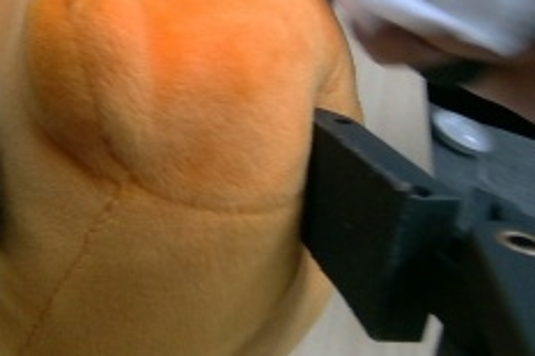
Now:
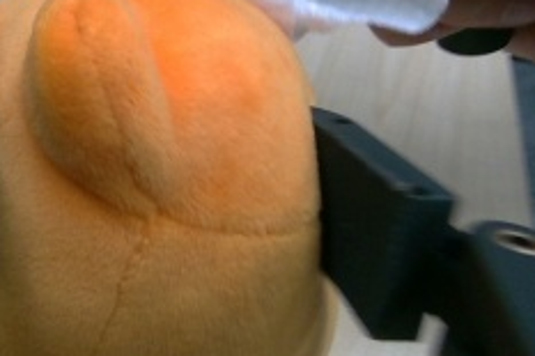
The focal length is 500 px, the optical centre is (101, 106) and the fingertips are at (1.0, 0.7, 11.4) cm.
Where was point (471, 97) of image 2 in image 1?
[391, 117]
